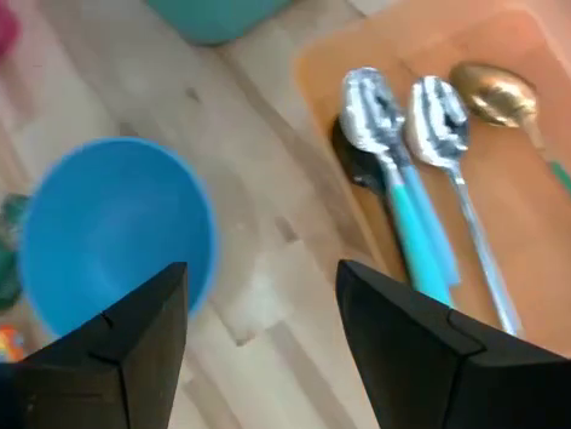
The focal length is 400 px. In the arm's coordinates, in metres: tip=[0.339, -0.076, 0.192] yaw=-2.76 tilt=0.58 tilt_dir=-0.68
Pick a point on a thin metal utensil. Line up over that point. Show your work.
Thin metal utensil: at (438, 123)
Going straight down, the gripper lands at: (327, 274)
Offset right in the picture ≈ 0.078 m
Offset up in the picture ≈ 0.102 m
Picture right, in the arm's axes = (cos(yaw), sin(yaw)) = (cos(-2.76), sin(-2.76)) = (-0.928, -0.372)
Picture up, in the arm's axes = (-sin(yaw), cos(yaw)) = (0.372, -0.928)
Move = offset right × picture right + offset up × picture up = 0.078 × (-0.928, -0.372) + 0.102 × (0.372, -0.928) = (-0.034, -0.124) m
Target = tip + move = (0.339, -0.076) + (-0.034, -0.124) = (0.305, -0.200) m
Length of the move = √((-0.034)² + (-0.124)²) = 0.129 m
Lined up already (within 0.02 m)? 0.129 ≥ 0.02, so no
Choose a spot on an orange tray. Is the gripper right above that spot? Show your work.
Orange tray: at (414, 40)
Going straight down, the gripper lands at: (327, 274)
Offset right in the picture ≈ 0.068 m
Offset up in the picture ≈ 0.170 m
Picture right, in the arm's axes = (cos(yaw), sin(yaw)) = (cos(-2.76), sin(-2.76)) = (-0.928, -0.372)
Picture up, in the arm's axes = (-sin(yaw), cos(yaw)) = (0.372, -0.928)
Move = offset right × picture right + offset up × picture up = 0.068 × (-0.928, -0.372) + 0.170 × (0.372, -0.928) = (0.000, -0.183) m
Target = tip + move = (0.339, -0.076) + (0.000, -0.183) = (0.339, -0.259) m
Length of the move = √(0.000² + (-0.183)²) = 0.183 m
Lined up (within 0.02 m)? 0.183 ≥ 0.02, so no
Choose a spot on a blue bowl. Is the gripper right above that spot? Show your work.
Blue bowl: at (119, 222)
Going straight down, the gripper lands at: (327, 274)
Offset right in the picture ≈ -0.169 m
Offset up in the picture ≈ 0.043 m
Picture right, in the arm's axes = (cos(yaw), sin(yaw)) = (cos(-2.76), sin(-2.76)) = (-0.928, -0.372)
Picture up, in the arm's axes = (-sin(yaw), cos(yaw)) = (0.372, -0.928)
Move = offset right × picture right + offset up × picture up = -0.169 × (-0.928, -0.372) + 0.043 × (0.372, -0.928) = (0.173, 0.023) m
Target = tip + move = (0.339, -0.076) + (0.173, 0.023) = (0.512, -0.053) m
Length of the move = √(0.173² + 0.023²) = 0.175 m
Lined up (within 0.02 m)? 0.175 ≥ 0.02, so no
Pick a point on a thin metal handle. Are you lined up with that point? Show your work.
Thin metal handle: at (506, 309)
Going straight down, the gripper lands at: (327, 274)
Offset right in the picture ≈ 0.116 m
Offset up in the picture ≈ -0.022 m
Picture right, in the arm's axes = (cos(yaw), sin(yaw)) = (cos(-2.76), sin(-2.76)) = (-0.928, -0.372)
Picture up, in the arm's axes = (-sin(yaw), cos(yaw)) = (0.372, -0.928)
Move = offset right × picture right + offset up × picture up = 0.116 × (-0.928, -0.372) + (-0.022) × (0.372, -0.928) = (-0.116, -0.023) m
Target = tip + move = (0.339, -0.076) + (-0.116, -0.023) = (0.223, -0.099) m
Length of the move = √((-0.116)² + (-0.023)²) = 0.118 m
Lined up (within 0.02 m)? 0.118 ≥ 0.02, so no
